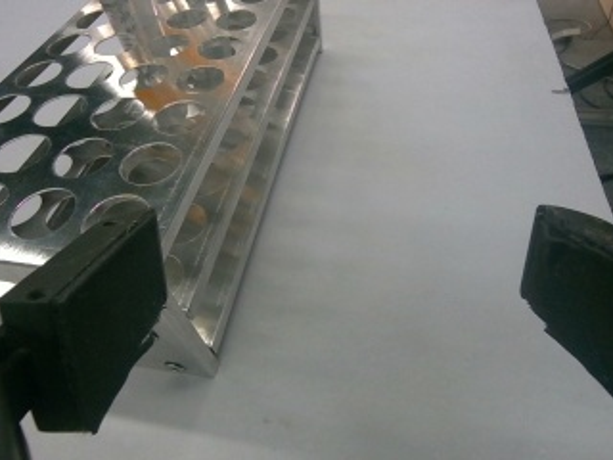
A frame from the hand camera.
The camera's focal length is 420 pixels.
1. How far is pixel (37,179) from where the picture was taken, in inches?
5 in.
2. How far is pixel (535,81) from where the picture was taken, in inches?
10 in.
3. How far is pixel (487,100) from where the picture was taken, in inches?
10 in.
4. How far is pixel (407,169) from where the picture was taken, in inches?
9 in.
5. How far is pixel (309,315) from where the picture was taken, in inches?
7 in.
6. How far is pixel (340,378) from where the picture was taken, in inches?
6 in.
